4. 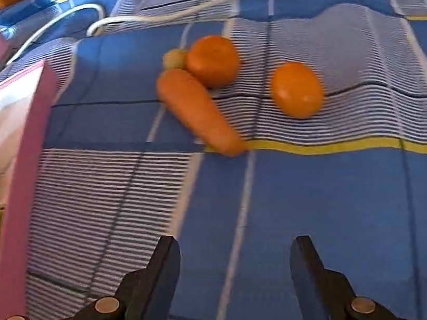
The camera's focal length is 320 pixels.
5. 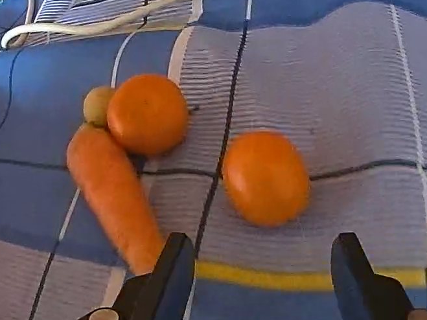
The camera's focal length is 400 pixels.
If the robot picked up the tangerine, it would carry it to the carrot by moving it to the left in the frame.
